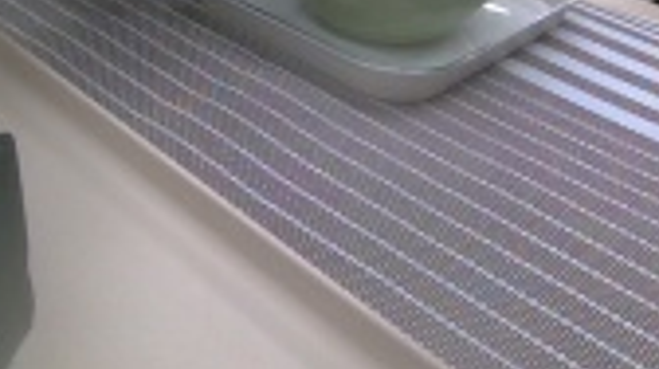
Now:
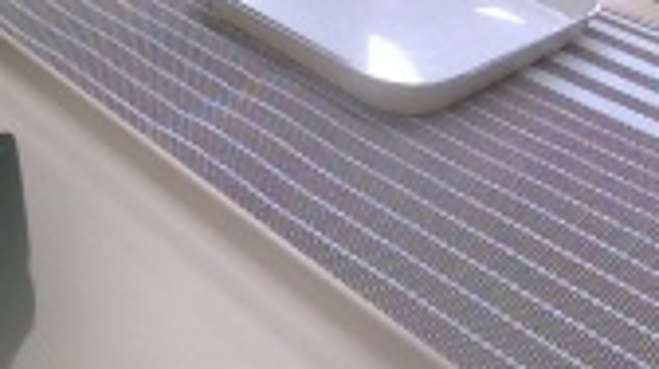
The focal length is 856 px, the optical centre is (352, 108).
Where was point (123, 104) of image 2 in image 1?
[106, 93]
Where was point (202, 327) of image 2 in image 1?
[179, 313]
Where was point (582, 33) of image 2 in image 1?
[558, 24]
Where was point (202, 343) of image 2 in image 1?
[179, 328]
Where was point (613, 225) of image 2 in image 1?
[589, 216]
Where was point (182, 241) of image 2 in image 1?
[162, 228]
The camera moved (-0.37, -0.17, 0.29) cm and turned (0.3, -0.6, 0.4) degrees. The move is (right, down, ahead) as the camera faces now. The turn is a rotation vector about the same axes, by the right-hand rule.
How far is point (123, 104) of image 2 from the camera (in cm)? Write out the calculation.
Match in image 1: (106, 93)
Lens distortion: small
Without the rotation = (106, 93) rotated by (-0.3, 0.6, -0.4) degrees = (116, 99)
Disparity in x = 116 - 123 = -7 px, too small to triangulate
Depth by eye ≈ 32.4 cm
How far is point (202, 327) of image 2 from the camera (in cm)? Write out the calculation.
Match in image 1: (179, 313)
Lens distortion: small
Without the rotation = (179, 313) rotated by (-0.3, 0.6, -0.4) degrees = (190, 318)
Disparity in x = 190 - 202 = -12 px
Pixels from centre = 190 - 352 = -162 px
Depth = (focal length · move right - pixels from centre · move ahead) / disparity = (856 · (-0.37) - (-162) · 0.29) / (-12) = (-316.72 - (-46.98)) / (-12) = -269.74 / (-12) = 22.5 cm
